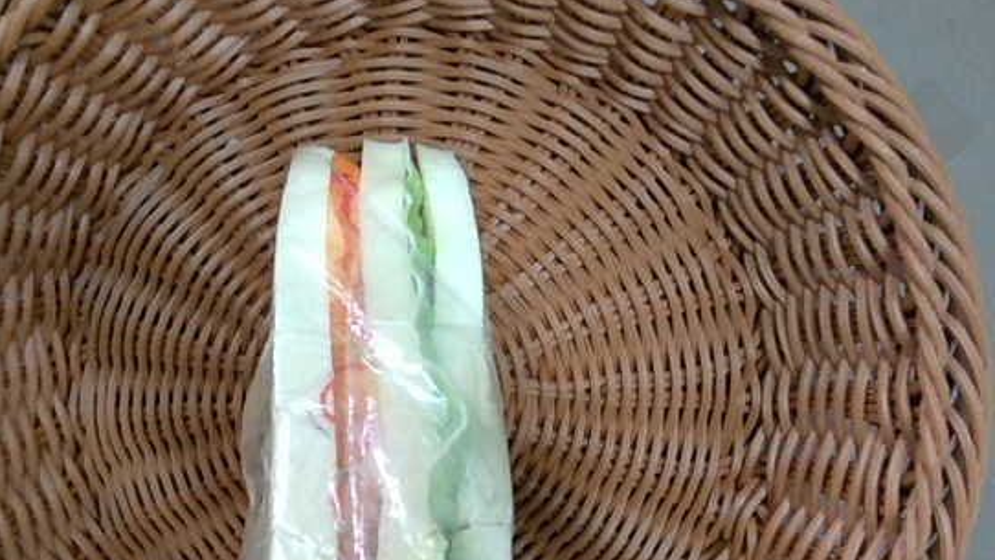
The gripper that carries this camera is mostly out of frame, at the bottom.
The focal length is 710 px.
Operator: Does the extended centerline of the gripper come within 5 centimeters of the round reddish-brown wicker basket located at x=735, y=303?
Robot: no
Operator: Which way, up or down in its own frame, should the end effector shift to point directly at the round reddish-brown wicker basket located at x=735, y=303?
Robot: up
